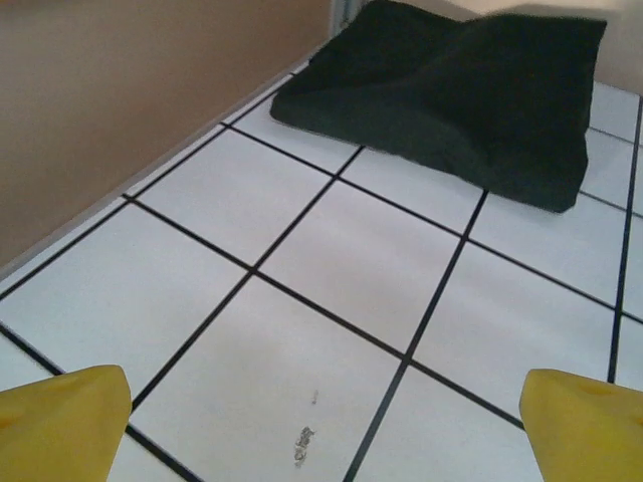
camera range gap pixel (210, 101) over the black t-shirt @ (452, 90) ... 5.2 centimeters
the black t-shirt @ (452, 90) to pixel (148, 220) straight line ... 23.8 centimeters
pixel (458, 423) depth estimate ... 19.0 centimeters
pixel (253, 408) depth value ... 18.7 centimeters
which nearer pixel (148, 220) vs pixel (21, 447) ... pixel (21, 447)
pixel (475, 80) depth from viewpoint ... 31.4 centimeters
